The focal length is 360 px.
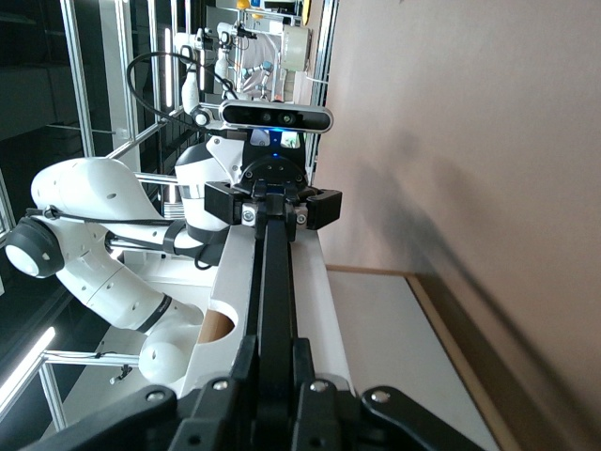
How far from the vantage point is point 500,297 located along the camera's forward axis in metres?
0.252

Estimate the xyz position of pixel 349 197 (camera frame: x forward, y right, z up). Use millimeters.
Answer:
(740, 95, 60)

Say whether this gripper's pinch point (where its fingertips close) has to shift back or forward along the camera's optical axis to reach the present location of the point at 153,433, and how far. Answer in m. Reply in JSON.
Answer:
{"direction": "back", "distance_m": 0.061}

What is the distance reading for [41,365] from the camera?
5.716 feet

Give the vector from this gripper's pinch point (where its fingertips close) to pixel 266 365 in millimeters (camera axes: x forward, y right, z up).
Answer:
(-17, -4, 4)

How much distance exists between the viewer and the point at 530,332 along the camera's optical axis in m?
0.221

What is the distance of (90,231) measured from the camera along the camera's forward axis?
2.235 feet

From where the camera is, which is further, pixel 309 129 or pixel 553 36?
pixel 309 129

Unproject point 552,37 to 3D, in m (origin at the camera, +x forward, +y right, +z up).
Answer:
(0.223, 0.155, 0.118)

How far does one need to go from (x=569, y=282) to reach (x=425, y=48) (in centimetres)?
32.4

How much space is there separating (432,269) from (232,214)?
20.3 centimetres

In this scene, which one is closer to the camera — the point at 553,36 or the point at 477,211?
the point at 553,36

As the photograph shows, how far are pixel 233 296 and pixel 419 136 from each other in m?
0.303

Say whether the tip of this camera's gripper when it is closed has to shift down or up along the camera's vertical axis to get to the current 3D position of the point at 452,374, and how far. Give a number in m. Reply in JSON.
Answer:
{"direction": "down", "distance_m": 0.049}

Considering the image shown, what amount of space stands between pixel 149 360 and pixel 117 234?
0.291 m

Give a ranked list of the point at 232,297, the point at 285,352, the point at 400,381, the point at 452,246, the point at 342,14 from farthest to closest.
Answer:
the point at 342,14
the point at 452,246
the point at 400,381
the point at 232,297
the point at 285,352

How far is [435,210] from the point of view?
0.362 m

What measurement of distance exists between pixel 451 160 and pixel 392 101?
0.218 meters

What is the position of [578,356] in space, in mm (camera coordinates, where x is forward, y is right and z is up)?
(187, 143, -67)

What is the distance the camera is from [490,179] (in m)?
0.274

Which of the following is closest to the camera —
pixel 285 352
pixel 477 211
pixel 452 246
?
pixel 285 352

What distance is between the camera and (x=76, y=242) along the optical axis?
2.144 feet

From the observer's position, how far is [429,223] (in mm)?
371

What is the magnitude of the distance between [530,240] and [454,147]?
133mm

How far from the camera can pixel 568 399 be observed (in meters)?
0.191

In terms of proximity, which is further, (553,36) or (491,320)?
(491,320)

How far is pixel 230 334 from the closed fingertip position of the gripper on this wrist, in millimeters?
38
